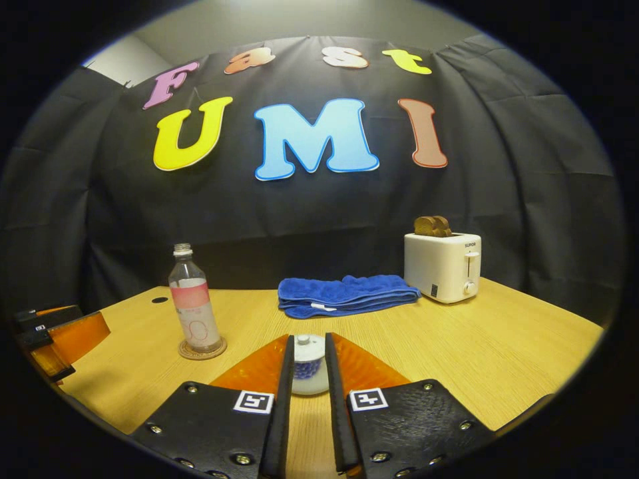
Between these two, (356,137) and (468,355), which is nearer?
(468,355)

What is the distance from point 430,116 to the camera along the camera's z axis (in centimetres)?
64.3

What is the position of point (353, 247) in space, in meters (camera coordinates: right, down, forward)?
(0.108, 0.029, 0.663)

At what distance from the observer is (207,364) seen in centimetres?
24.0

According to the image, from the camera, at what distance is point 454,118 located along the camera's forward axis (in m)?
0.643

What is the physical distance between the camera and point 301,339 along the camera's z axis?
212mm

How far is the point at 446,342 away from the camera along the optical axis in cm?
26.2

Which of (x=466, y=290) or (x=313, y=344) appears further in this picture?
(x=466, y=290)

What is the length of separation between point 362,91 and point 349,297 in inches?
32.89

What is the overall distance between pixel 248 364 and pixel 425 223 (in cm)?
55.6

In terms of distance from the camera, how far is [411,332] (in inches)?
12.74

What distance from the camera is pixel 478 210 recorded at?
638 millimetres

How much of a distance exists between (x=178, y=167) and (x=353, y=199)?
0.614m

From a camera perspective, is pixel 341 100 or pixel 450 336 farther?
pixel 341 100

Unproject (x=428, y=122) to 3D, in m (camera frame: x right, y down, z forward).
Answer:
(0.437, -0.523, 0.644)

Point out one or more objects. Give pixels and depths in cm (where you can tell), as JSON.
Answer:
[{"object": "white toaster", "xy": [441, 266], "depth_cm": 42.4}, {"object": "folded blue towel", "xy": [348, 294], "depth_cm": 49.8}, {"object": "teapot", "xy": [308, 372], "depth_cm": 18.5}, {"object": "wooden table", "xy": [478, 352]}, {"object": "bottle", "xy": [195, 303], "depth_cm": 26.5}]

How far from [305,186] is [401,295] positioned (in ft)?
1.470

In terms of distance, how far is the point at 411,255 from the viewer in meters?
0.583
